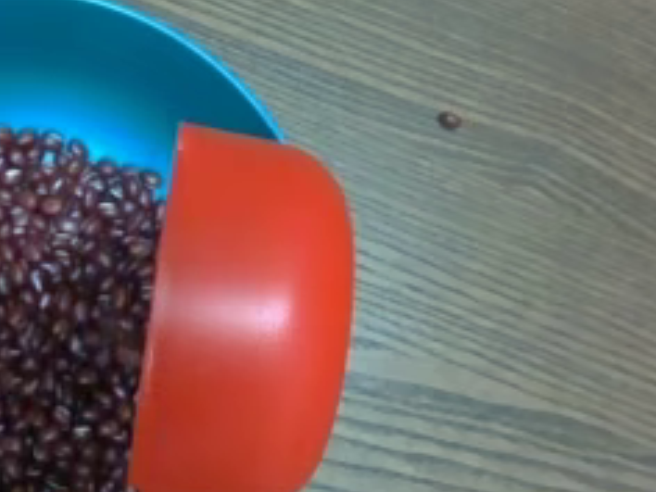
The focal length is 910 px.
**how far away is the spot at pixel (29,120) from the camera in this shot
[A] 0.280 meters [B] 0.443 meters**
A

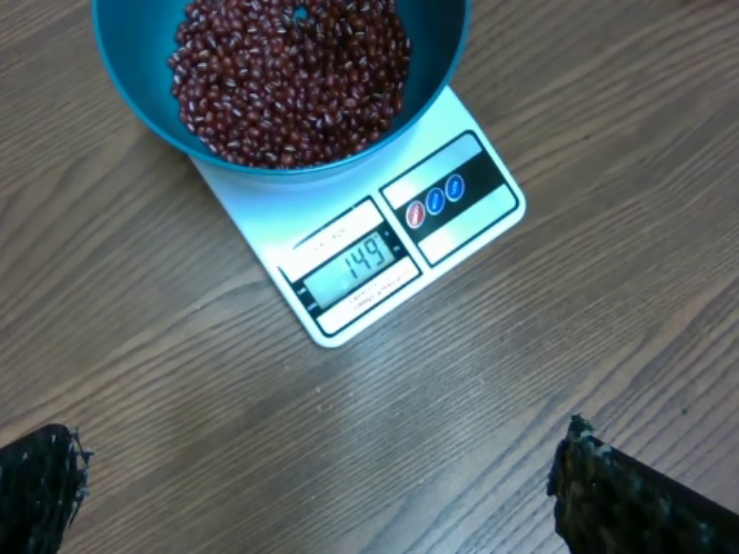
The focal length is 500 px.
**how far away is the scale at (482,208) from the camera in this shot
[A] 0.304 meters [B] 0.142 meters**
A

